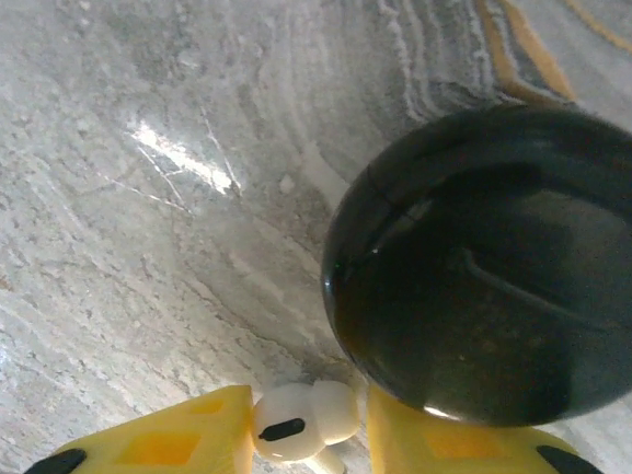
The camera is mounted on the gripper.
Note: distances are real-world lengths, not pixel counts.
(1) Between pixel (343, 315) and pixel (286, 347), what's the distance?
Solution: 3.4cm
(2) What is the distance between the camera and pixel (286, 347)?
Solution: 9.1cm
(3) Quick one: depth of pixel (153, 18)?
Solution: 6.4cm
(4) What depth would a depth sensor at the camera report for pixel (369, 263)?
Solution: 5.5cm
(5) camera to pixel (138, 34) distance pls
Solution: 6.5cm
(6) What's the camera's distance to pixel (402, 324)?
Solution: 5.7cm
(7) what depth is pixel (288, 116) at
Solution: 6.7cm
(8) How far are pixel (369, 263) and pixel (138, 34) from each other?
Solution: 5.0cm
